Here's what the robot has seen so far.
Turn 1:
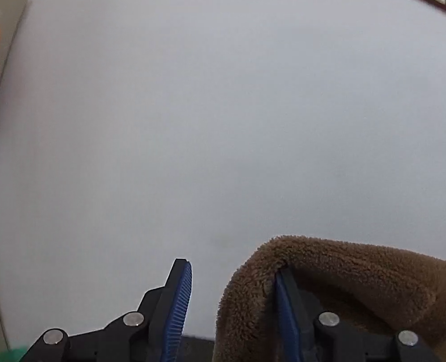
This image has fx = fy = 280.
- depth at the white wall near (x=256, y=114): 63 cm.
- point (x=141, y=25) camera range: 65 cm.
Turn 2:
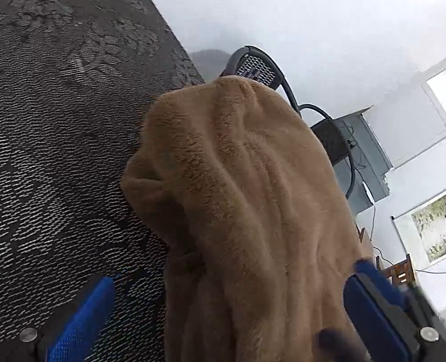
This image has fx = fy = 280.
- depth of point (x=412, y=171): 240 cm.
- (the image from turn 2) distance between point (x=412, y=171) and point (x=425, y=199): 35 cm.
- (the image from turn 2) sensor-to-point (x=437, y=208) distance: 230 cm.
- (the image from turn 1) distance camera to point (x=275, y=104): 63 cm.
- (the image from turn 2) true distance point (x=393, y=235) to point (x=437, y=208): 60 cm.
